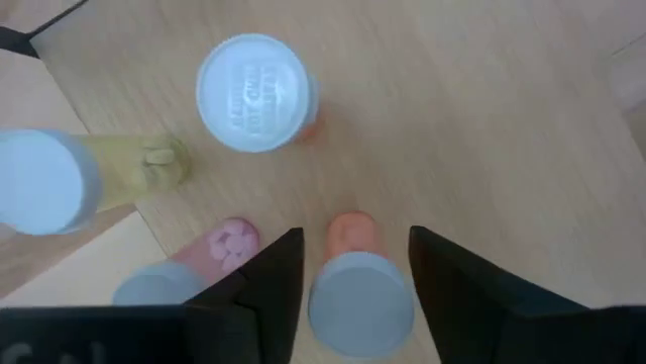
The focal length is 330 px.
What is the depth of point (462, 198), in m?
0.130
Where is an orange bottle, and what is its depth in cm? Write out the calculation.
Pixel: (358, 293)
Endpoints: (312, 285), (408, 285)
Apparent span = 408 − 312 = 96 px
Physical span ≈ 2.3 cm
Depth = focal length × physical span ÷ apparent span = 330 × 2.3 ÷ 96 = 7.9 cm
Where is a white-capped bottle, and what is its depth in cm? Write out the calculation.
Pixel: (253, 94)
Endpoints: (219, 44), (287, 142)
Apparent span = √((287 − 219)² + (142 − 44)²) = 119 px
Physical span ≈ 2.4 cm
Depth = focal length × physical span ÷ apparent span = 330 × 2.4 ÷ 119 = 6.7 cm
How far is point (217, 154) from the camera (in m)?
0.133
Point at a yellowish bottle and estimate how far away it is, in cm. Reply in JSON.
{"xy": [72, 178], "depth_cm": 7.6}
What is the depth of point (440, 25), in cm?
12.0
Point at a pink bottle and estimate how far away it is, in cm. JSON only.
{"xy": [207, 263], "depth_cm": 9.4}
